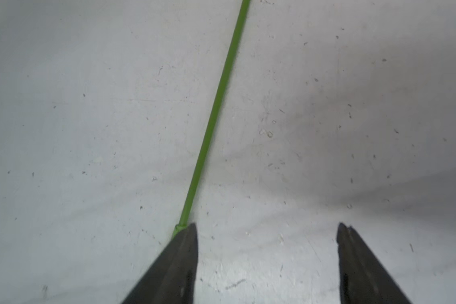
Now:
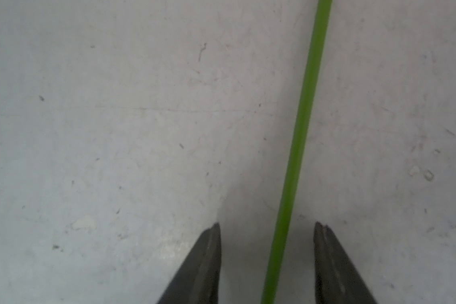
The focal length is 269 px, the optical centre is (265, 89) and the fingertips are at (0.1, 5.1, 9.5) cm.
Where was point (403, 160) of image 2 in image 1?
[257, 126]
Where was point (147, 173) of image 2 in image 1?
[130, 133]
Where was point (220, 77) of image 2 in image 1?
[168, 83]
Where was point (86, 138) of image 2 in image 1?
[102, 115]
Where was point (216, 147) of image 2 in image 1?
[164, 119]
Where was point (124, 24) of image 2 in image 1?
[124, 57]
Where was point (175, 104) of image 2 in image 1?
[145, 97]
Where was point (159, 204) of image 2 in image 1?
[134, 149]
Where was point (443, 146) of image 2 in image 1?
[278, 118]
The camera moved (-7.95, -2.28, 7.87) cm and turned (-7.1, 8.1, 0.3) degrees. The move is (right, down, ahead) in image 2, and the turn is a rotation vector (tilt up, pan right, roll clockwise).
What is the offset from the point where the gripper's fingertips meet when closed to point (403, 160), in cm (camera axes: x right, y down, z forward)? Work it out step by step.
In image 1: (257, 126)
Lens distortion: small
Without the rotation = (257, 126) rotated by (7.1, -8.1, -0.3) degrees = (219, 93)
Disparity in x = 219 - 403 = -184 px
Pixels from centre = 219 - 265 = -46 px
Depth = (focal length * move right - pixels from centre * move ahead) / disparity = (269 * (-7.95) - (-46) * 7.87) / (-184) = (-2138.55 - (-362.02)) / (-184) = -1776.53 / (-184) = 9.7 cm
Right of the camera ~ 5.0 cm
Down from the camera ~ 2.4 cm
From the fingertips = (right, down, depth) - fingertips = (5.0, 2.4, 9.7) - (0.1, 5.1, 9.5) = (4.9, -2.7, 0.2) cm
Between the fingers? no
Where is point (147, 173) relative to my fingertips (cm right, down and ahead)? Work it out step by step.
In image 1: (130, 133)
Lens distortion: small
Without the rotation = (130, 133) rotated by (7.1, -8.1, -0.3) degrees = (81, 102)
Disparity in y = 102 - 173 = -71 px
Pixels from centre = 102 - 89 = 13 px
Depth = (focal length * move down - pixels from centre * move ahead) / disparity = (269 * (-2.28) - 13 * 7.87) / (-71) = (-613.32 - 102.31) / (-71) = -715.63 / (-71) = 10.1 cm
Right of the camera ~ -4.4 cm
Down from the camera ~ 2.9 cm
From the fingertips = (right, down, depth) - fingertips = (-4.4, 2.9, 10.1) - (0.1, 5.1, 9.5) = (-4.5, -2.2, 0.6) cm
Between the fingers? maybe
